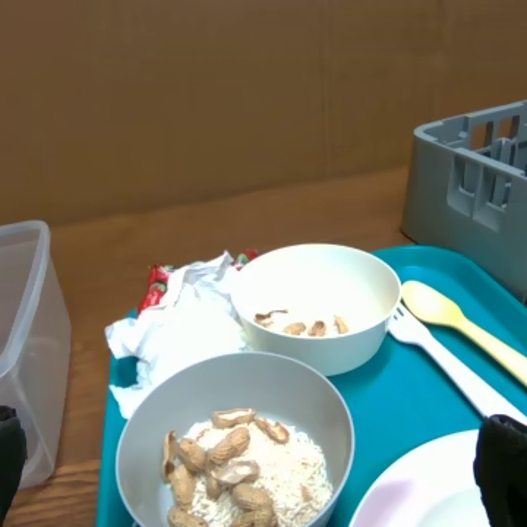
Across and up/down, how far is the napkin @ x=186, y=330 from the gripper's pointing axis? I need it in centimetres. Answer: You'd move 4.3 cm left and 10.9 cm down.
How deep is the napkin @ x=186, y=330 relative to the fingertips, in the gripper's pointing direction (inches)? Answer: Close to 7.8 in.
